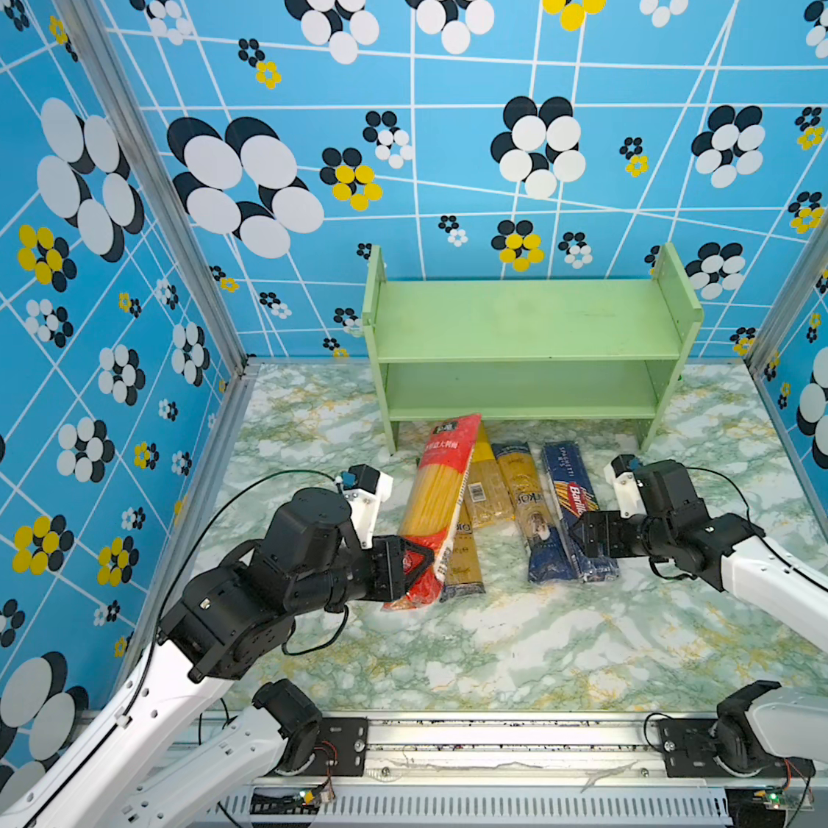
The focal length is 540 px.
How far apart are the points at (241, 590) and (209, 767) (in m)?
0.241
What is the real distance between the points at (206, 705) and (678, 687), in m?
0.658
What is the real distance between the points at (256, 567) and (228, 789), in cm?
27.5
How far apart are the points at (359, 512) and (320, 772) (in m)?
0.399
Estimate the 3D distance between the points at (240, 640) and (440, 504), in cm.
30.1
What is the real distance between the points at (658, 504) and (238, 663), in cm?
50.2
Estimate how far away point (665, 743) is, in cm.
74.9
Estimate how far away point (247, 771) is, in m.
0.596
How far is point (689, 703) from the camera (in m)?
0.789
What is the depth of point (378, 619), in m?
0.867
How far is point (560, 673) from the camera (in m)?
0.813
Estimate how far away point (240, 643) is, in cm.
44.4
